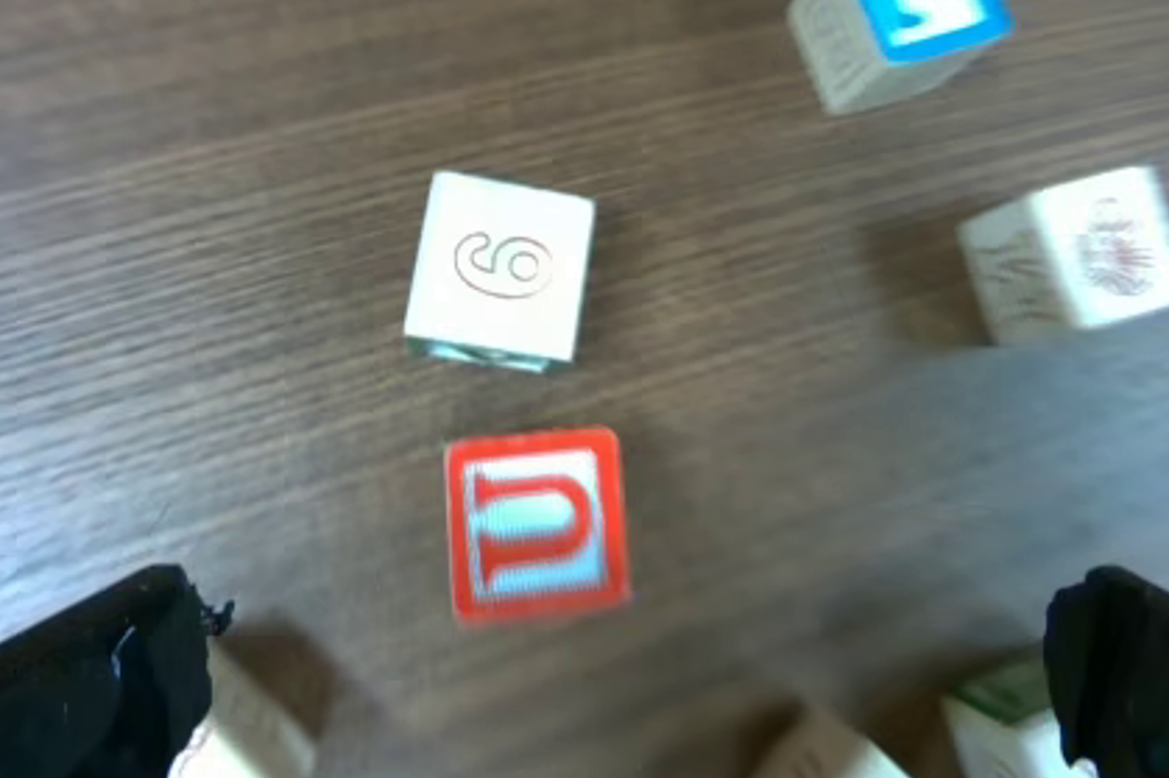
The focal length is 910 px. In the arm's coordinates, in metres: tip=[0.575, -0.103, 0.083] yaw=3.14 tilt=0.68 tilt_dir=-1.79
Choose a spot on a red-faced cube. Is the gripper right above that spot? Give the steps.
Red-faced cube: at (539, 550)
Where the gripper would land: (576, 563)
Error right in the image ≈ -0.006 m
Error up in the image ≈ 0.002 m
Image right, in the arm's axes = (cos(yaw), sin(yaw)) = (cos(3.14), sin(3.14)) = (-1.000, 0.002)
Image up, in the arm's axes = (-sin(yaw), cos(yaw)) = (-0.002, -1.000)
Move = error right · image right + error up · image up = -0.006 · (-1.000, 0.002) + 0.002 · (-0.002, -1.000) = (0.006, -0.002) m
Goal = tip + move = (0.575, -0.103) + (0.006, -0.002) = (0.581, -0.105) m
Distance to move = √(0.006² + (-0.002)²) = 0.006 m
Lined up (within 0.02 m)? 0.006 < 0.02, so yes
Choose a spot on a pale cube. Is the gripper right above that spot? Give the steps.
Pale cube: at (509, 232)
Where the gripper would land: (576, 563)
Error right in the image ≈ -0.013 m
Error up in the image ≈ 0.057 m
Image right, in the arm's axes = (cos(yaw), sin(yaw)) = (cos(3.14), sin(3.14)) = (-1.000, 0.002)
Image up, in the arm's axes = (-sin(yaw), cos(yaw)) = (-0.002, -1.000)
Move = error right · image right + error up · image up = -0.013 · (-1.000, 0.002) + 0.057 · (-0.002, -1.000) = (0.013, -0.057) m
Goal = tip + move = (0.575, -0.103) + (0.013, -0.057) = (0.588, -0.160) m
Distance to move = √(0.013² + (-0.057)²) = 0.058 m
Lined up (within 0.02 m)? 0.058 ≥ 0.02, so no
